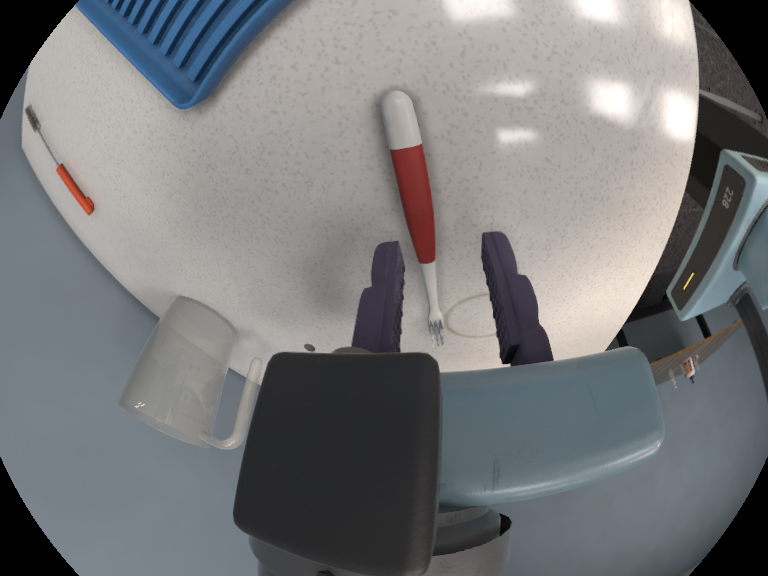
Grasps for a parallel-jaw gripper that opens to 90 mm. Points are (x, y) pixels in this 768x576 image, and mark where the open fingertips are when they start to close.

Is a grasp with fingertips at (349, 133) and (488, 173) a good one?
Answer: No

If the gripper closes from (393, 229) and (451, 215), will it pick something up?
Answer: Yes

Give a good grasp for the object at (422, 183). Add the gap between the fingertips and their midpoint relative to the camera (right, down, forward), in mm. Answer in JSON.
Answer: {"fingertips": [[395, 251], [454, 246]], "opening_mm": 35, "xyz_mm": [24, -23, 145]}

